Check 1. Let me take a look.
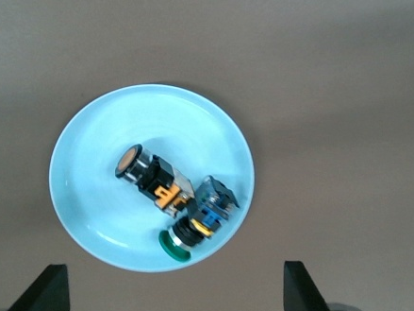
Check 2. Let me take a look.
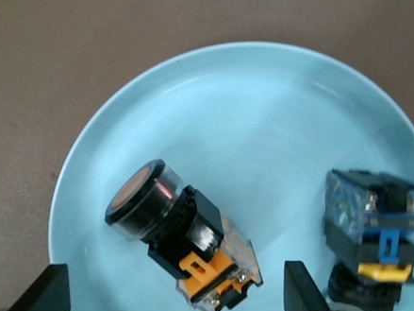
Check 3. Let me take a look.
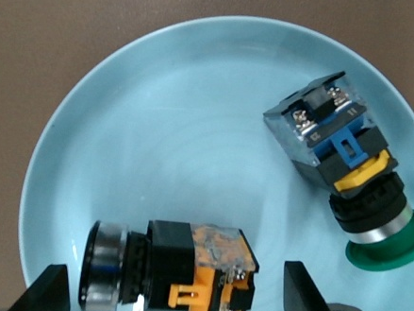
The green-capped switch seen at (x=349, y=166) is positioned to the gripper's right.
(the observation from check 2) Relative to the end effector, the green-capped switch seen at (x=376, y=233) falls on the right.
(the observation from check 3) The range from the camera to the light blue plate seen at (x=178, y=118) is 171 mm.
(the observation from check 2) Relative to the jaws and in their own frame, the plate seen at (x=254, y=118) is 36 mm right, 67 mm up and 22 mm forward.
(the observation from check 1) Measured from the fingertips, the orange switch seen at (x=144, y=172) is 150 mm away.
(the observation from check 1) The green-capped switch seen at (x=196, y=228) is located 164 mm from the end effector's fingertips.
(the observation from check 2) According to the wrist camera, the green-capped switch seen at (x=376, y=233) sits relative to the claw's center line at 20 mm up.
